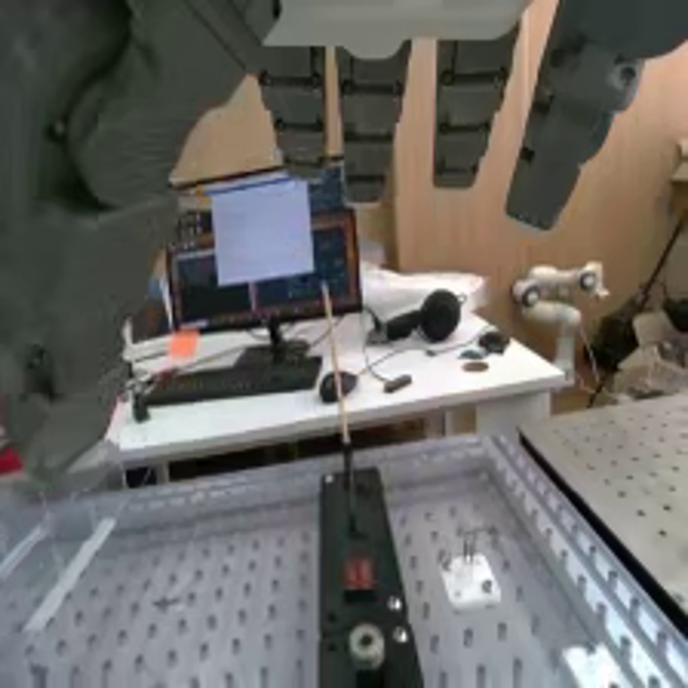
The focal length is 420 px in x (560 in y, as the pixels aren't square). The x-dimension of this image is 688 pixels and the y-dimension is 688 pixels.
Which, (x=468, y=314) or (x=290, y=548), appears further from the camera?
(x=468, y=314)

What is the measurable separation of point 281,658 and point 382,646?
0.082 metres

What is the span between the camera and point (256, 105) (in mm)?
2729

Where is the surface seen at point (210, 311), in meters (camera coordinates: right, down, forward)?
(-0.386, -0.065, 1.177)

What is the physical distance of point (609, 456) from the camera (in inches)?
18.35

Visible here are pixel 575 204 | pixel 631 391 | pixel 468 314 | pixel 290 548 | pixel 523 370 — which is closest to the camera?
pixel 290 548

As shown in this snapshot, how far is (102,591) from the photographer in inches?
15.12

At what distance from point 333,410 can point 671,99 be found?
3.045m

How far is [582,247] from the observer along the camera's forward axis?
2.779 m

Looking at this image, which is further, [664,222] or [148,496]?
[664,222]

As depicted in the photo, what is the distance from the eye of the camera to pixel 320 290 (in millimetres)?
1144

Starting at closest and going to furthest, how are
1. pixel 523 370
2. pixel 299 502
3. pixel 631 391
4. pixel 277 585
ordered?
pixel 277 585, pixel 299 502, pixel 523 370, pixel 631 391

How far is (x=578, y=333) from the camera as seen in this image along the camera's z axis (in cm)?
287.8

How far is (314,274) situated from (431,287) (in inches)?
13.57

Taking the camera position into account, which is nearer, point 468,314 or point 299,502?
point 299,502

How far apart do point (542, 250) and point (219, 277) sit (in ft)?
7.496

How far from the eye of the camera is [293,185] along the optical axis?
1.134 m

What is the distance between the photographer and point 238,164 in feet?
9.115

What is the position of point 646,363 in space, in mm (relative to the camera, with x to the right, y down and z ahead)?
(1463, 79, 2048)

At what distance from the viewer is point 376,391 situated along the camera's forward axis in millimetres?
902

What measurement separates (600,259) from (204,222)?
2.665m

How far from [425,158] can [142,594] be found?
2.499 metres

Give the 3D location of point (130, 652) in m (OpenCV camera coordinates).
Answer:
(-0.169, 0.181, 0.323)
